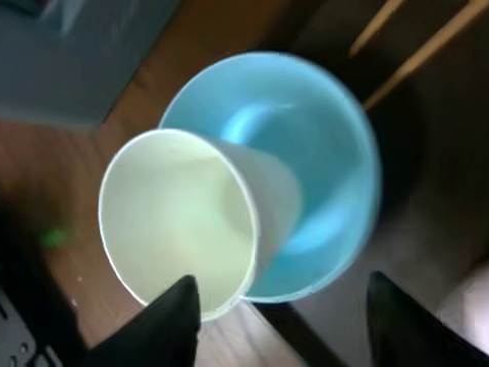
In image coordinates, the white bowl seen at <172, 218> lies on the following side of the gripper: left.
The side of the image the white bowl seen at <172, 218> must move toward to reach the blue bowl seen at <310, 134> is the right.
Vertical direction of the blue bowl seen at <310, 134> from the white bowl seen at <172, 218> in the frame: up
